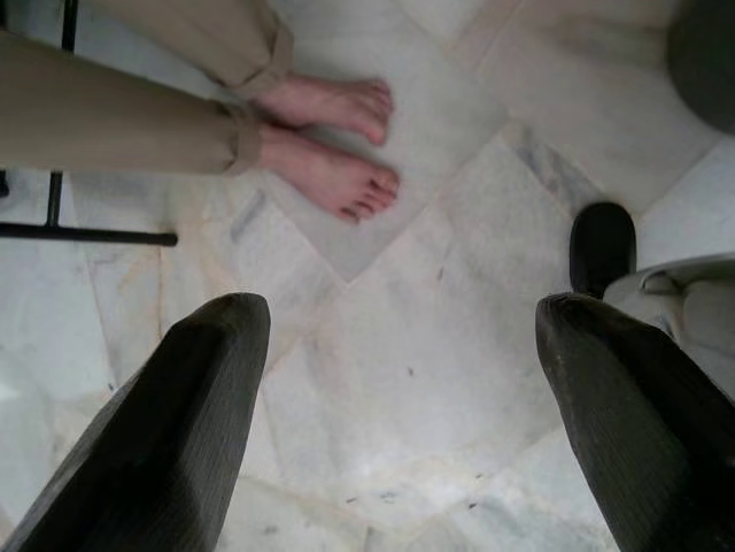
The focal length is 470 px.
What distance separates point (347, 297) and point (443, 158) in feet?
0.791

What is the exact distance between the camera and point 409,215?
2.122 ft

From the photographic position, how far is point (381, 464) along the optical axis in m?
0.692

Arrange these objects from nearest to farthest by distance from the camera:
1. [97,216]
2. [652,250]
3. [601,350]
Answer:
[601,350], [652,250], [97,216]

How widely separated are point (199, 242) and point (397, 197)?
35.0cm

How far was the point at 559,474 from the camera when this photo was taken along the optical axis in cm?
61.2

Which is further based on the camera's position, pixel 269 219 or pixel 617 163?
pixel 269 219

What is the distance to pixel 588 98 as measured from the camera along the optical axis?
56.5 centimetres

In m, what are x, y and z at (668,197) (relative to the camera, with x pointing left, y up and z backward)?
(-0.355, 0.088, -0.550)

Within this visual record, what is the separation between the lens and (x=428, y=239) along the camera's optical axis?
2.104ft

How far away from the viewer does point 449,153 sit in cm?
62.2

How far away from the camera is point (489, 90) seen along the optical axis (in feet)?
1.970

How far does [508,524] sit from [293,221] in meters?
0.534

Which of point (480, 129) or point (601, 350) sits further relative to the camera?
point (480, 129)

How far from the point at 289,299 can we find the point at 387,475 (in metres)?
0.304

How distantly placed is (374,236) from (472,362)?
0.223 m

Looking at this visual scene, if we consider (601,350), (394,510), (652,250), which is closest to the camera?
(601,350)

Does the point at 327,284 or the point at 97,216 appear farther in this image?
the point at 97,216

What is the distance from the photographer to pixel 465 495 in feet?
2.147

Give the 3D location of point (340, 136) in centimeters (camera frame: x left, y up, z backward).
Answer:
(4.4, 19.3, -66.3)

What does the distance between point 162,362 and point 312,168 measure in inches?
23.08

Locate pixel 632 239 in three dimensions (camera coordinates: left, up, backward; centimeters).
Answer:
(-30.9, 3.7, -54.6)

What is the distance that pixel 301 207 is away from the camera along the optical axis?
2.295 feet
